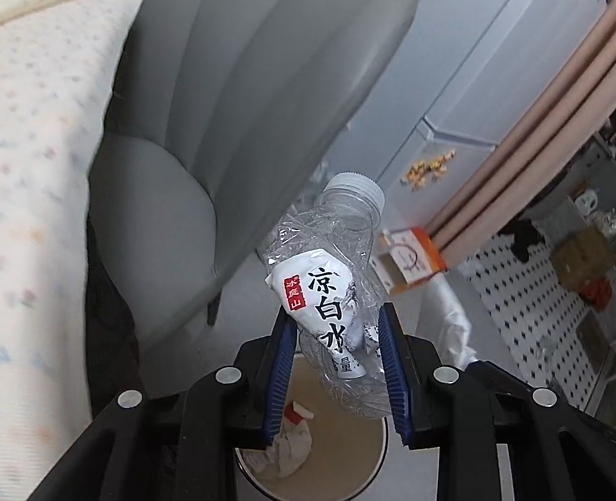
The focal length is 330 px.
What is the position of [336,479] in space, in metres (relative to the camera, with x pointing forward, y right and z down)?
(0.463, 0.039, 0.386)

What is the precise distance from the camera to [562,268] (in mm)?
1918

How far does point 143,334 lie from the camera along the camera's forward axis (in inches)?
15.08

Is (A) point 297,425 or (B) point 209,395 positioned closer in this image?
(B) point 209,395

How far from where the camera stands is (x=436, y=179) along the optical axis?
101.2cm

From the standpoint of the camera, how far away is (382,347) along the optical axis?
10.4 cm

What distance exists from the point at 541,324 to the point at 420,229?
992mm

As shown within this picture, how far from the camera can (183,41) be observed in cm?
45.4

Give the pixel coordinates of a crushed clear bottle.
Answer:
[329,277]

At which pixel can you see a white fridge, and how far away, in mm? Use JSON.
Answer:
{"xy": [513, 18], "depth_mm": 515}

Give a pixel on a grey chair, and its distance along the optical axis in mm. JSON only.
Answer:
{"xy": [248, 99], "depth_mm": 446}

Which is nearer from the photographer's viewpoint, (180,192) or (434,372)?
(434,372)

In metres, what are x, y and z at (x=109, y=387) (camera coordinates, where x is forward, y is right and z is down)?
(0.227, -0.169, 0.117)

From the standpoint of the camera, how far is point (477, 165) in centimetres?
107.5

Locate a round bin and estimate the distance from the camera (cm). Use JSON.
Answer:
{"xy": [363, 473], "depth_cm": 42.4}

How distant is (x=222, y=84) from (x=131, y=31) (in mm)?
217

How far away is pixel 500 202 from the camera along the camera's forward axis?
105.8cm

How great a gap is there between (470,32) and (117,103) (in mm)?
814

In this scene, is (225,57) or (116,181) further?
(116,181)

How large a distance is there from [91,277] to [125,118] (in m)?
0.373

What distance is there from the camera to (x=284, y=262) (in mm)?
115
